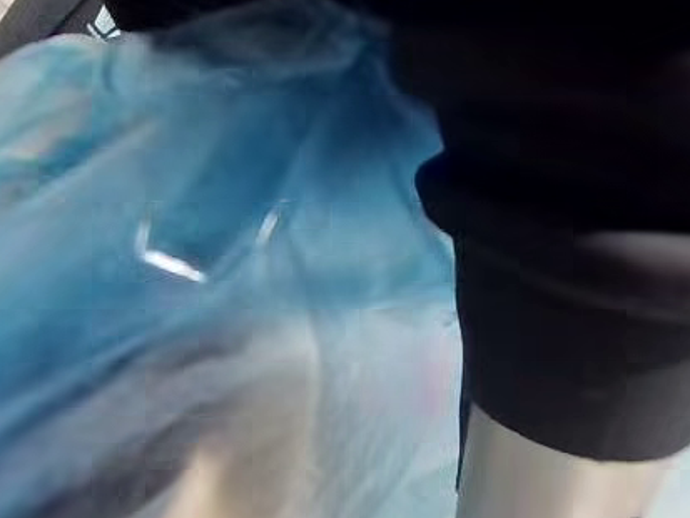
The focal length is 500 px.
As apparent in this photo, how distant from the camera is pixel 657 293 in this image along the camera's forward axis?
6.3cm

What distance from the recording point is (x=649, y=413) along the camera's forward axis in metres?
0.098

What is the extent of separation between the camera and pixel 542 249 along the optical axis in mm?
71

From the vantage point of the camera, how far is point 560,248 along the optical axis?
2.70 inches

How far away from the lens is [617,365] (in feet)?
0.306

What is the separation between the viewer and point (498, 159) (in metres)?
0.074

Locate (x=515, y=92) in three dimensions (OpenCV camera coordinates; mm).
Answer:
(23, -23, 68)

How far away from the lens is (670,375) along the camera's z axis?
9.1 centimetres

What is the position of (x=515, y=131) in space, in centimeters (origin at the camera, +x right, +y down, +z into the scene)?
(2.4, -1.8, 7.0)

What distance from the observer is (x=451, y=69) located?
0.072 m

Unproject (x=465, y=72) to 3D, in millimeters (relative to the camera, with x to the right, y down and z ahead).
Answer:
(17, -26, 71)

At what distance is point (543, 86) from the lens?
6.5 centimetres
